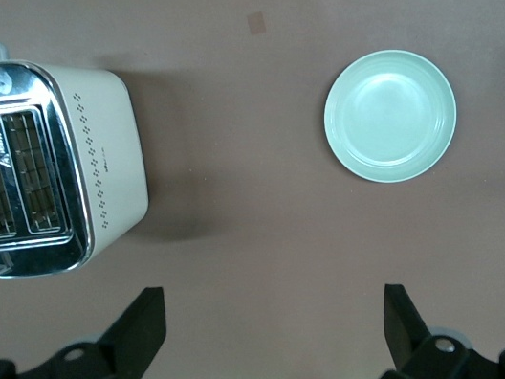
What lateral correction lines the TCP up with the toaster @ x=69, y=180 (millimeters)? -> left by 253 mm
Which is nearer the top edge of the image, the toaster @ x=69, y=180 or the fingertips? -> the toaster @ x=69, y=180
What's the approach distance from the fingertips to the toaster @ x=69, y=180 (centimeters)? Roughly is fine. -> 25 cm
